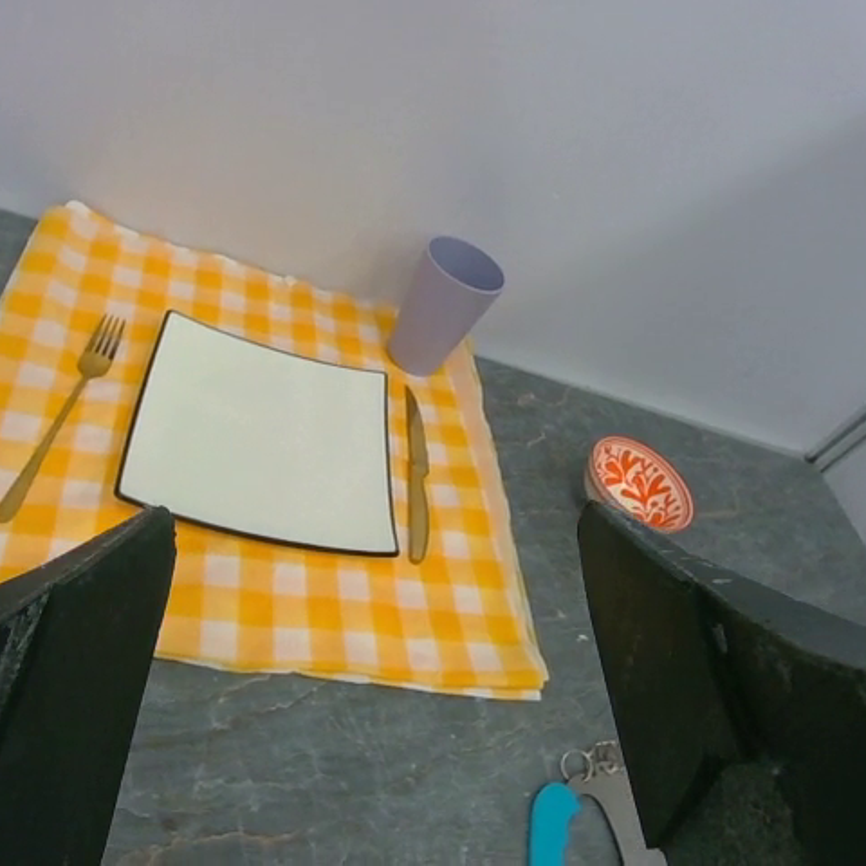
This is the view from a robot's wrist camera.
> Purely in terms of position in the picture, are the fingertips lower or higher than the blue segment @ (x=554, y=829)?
higher
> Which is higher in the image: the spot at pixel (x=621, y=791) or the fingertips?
the fingertips
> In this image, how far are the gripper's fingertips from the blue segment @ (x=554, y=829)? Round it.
42cm
